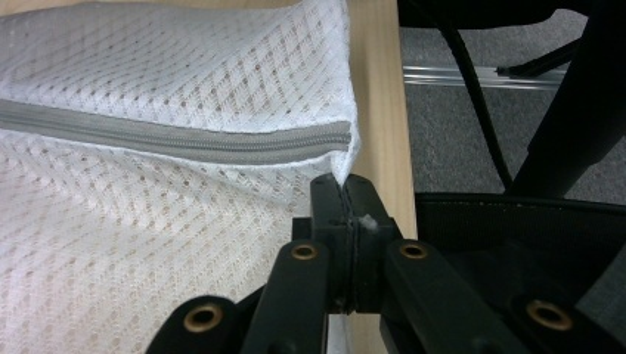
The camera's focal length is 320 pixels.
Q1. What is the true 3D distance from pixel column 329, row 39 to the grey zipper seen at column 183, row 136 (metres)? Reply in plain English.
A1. Just about 0.081 m.

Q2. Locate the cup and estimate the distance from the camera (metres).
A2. I don't see the cup anywhere in the frame.

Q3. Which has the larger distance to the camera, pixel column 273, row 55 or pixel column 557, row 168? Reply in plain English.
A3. Looks like pixel column 557, row 168.

